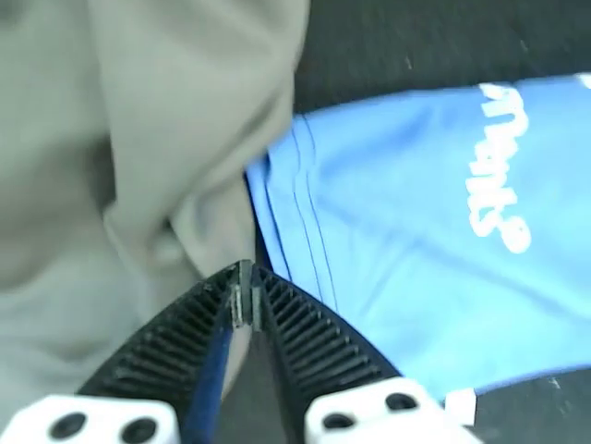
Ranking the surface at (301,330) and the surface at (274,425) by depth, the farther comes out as the surface at (274,425).
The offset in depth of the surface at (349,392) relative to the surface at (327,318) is -2.4 cm.
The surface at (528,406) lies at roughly 22.8 cm from the camera.
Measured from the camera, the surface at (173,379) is 8.8 cm away.
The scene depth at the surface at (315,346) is 9.8 cm.
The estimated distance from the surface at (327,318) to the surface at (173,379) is 3.9 cm.
